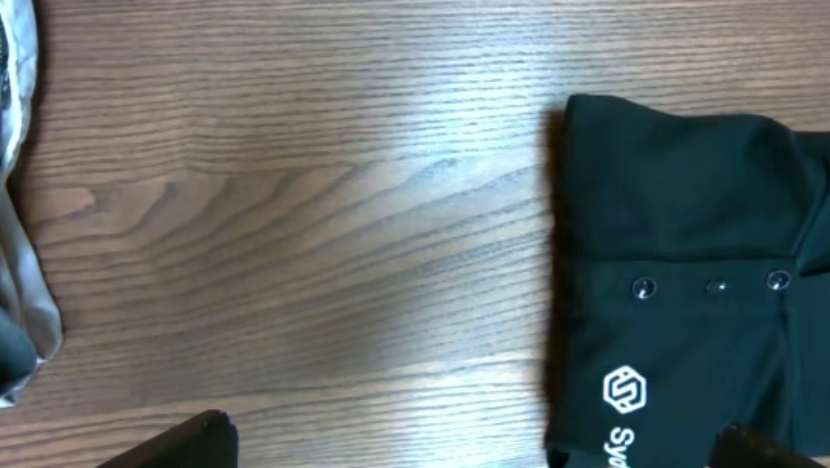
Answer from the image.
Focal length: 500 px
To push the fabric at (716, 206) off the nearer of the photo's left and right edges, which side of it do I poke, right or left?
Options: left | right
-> left
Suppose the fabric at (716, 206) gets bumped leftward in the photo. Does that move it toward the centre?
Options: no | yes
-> yes
